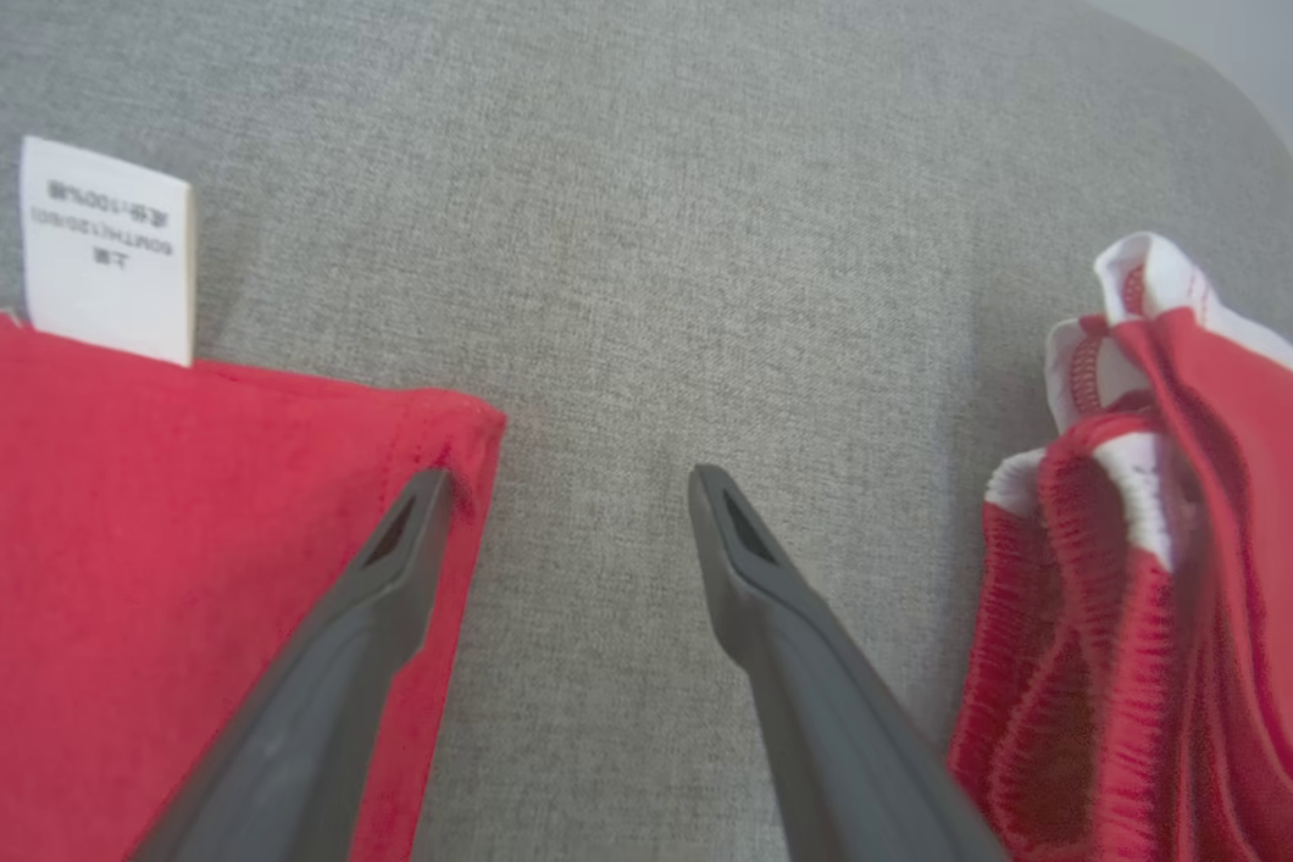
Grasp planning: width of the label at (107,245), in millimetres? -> Somewhere near 28 millimetres.
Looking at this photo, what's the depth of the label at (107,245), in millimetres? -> I'd say 94 millimetres.
